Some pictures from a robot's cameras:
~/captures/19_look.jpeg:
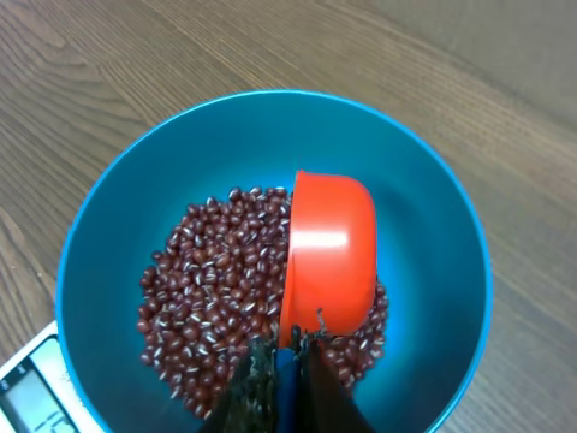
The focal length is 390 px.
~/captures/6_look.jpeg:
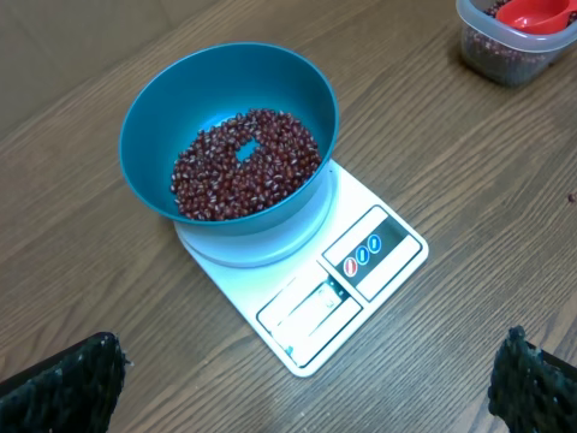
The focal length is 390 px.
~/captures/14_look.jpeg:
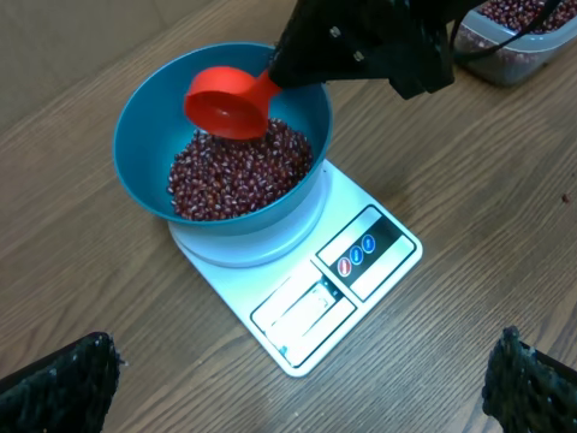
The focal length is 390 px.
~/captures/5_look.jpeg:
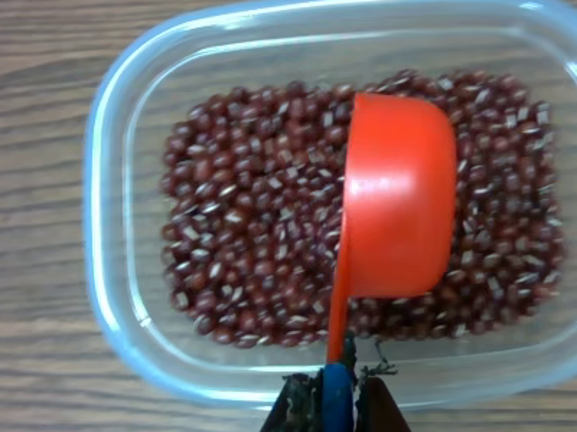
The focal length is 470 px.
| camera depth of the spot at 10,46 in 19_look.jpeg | 36.9 centimeters |
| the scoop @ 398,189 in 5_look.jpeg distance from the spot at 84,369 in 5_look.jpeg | 17.3 centimeters |
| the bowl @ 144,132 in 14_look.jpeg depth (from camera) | 33.1 centimeters |
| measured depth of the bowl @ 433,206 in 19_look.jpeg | 17.8 centimeters |
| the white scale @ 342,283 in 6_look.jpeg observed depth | 31.5 centimeters |
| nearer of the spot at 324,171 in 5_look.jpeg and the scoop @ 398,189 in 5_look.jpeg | the scoop @ 398,189 in 5_look.jpeg |
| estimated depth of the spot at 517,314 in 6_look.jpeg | 30.0 centimeters |
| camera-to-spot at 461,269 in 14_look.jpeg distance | 32.4 centimeters |
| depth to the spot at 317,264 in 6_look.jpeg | 32.2 centimeters |
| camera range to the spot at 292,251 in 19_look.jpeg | 12.2 centimeters |
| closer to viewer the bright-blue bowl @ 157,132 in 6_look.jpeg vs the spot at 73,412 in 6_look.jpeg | the spot at 73,412 in 6_look.jpeg |
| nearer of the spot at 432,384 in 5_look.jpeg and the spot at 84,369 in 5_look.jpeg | the spot at 432,384 in 5_look.jpeg |
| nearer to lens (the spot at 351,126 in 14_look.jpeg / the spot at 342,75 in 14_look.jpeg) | the spot at 342,75 in 14_look.jpeg |
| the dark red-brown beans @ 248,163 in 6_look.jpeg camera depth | 34.6 centimeters |
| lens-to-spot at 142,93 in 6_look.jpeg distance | 32.0 centimeters |
